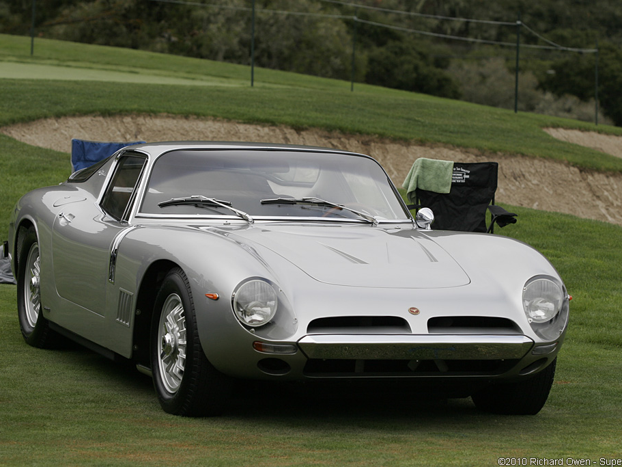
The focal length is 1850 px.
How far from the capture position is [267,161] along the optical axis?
11907 mm

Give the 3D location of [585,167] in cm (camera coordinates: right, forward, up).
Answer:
(852, 5730, 204)

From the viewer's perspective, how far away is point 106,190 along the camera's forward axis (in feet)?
41.1

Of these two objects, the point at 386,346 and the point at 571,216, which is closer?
the point at 386,346

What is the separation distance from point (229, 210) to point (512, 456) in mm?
3592

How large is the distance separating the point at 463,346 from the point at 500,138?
5269cm

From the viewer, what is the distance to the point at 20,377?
1102 cm

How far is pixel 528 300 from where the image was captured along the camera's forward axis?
9538mm

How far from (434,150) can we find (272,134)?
5.44 meters

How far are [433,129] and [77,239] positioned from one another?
158 ft

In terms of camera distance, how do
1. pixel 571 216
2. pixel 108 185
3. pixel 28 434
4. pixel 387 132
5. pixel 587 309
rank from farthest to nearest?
pixel 387 132 → pixel 571 216 → pixel 587 309 → pixel 108 185 → pixel 28 434

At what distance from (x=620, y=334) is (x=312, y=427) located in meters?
8.35

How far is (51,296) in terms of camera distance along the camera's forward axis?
12.5 m

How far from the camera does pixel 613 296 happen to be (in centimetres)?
2200

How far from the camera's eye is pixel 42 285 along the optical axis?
1283cm

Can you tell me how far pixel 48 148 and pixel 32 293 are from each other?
3064 centimetres

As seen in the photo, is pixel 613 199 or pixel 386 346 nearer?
pixel 386 346

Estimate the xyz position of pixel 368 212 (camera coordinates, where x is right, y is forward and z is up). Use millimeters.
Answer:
(368, 11843, 131)

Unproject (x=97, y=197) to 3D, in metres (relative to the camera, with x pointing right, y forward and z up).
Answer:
(-1.45, 12.60, 0.24)

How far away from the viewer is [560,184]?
5499cm

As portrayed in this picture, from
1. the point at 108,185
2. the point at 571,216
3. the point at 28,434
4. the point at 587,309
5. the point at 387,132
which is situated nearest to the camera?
the point at 28,434

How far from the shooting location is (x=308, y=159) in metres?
12.2
